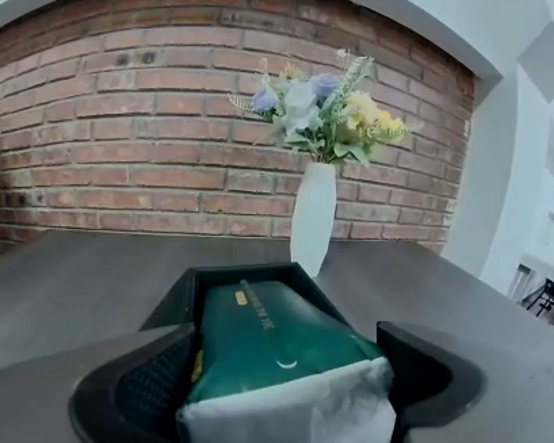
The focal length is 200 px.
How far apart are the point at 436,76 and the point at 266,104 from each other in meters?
0.659

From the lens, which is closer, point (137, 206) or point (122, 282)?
point (122, 282)

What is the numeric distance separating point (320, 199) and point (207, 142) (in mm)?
301

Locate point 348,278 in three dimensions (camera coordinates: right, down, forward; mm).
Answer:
(142, 113, 382)

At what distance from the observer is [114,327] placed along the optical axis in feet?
0.670

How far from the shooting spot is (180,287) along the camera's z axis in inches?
5.90

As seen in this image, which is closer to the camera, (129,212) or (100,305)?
(100,305)

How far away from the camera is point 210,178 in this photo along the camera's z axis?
47.9 centimetres

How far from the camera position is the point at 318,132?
10.81 inches

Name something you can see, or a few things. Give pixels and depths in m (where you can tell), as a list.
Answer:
- packet [266,329]
- vase [312,221]: 0.348 m

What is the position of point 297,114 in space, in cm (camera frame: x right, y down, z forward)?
(2.6, -14.4, 25.7)

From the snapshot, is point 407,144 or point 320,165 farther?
point 407,144

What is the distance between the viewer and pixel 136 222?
0.472 m

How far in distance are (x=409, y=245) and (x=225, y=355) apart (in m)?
0.688

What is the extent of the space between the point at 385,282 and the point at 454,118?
25.77 inches

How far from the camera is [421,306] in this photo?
0.301 m

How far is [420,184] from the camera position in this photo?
0.586 m

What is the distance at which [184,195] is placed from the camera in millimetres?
479
